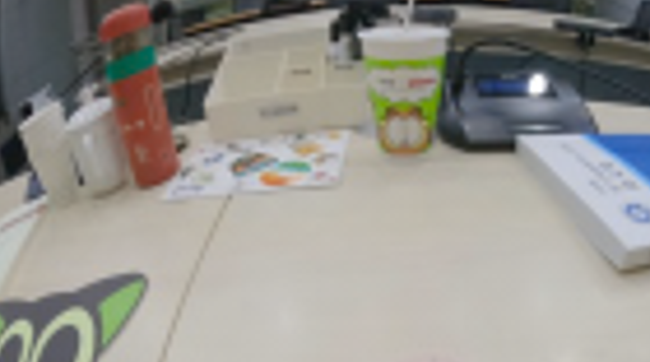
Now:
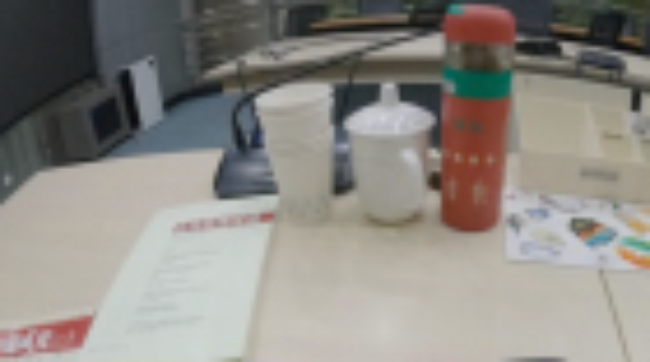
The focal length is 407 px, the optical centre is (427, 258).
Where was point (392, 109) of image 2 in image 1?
[90, 104]
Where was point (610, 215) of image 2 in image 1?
[285, 146]
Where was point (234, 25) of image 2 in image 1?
hidden
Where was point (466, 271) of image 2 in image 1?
[125, 218]
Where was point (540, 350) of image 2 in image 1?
[133, 268]
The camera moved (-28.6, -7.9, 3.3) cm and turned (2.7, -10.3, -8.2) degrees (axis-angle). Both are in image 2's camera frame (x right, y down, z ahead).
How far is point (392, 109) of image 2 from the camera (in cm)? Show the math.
Match in image 1: (90, 104)
Lens distortion: too large to triangulate
Depth by eye ≈ 38.1 cm
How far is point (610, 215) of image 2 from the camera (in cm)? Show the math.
Match in image 1: (285, 146)
Lens distortion: too large to triangulate
Depth by eye ≈ 45.0 cm
